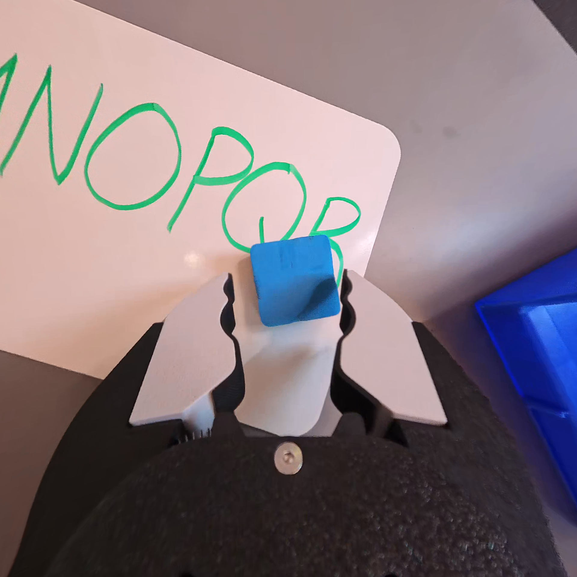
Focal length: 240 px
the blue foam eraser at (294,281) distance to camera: 14.3cm.
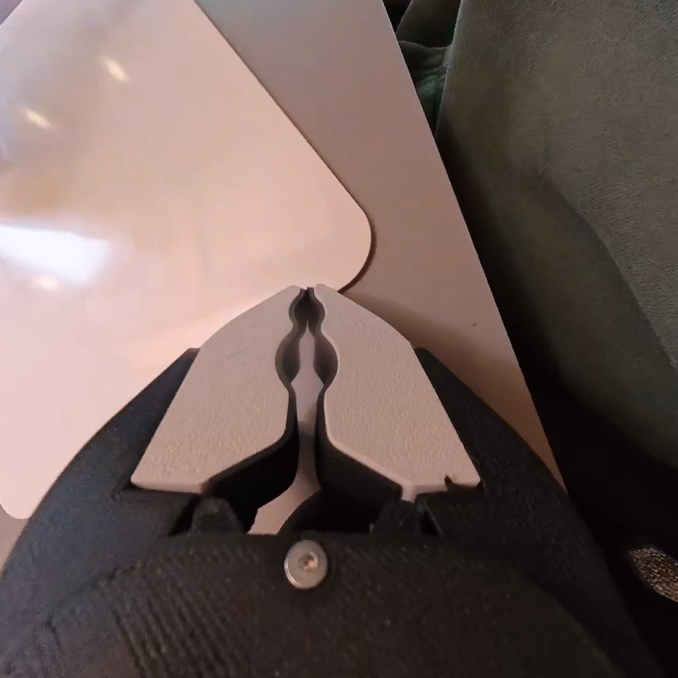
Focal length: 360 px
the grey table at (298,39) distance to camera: 16.4cm.
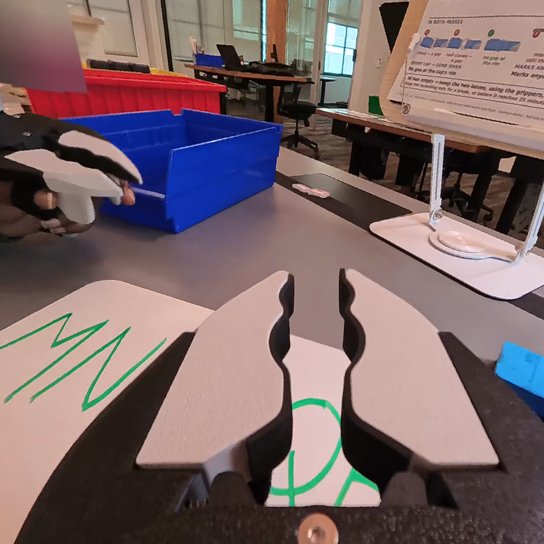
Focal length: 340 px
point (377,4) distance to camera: 461.0cm.
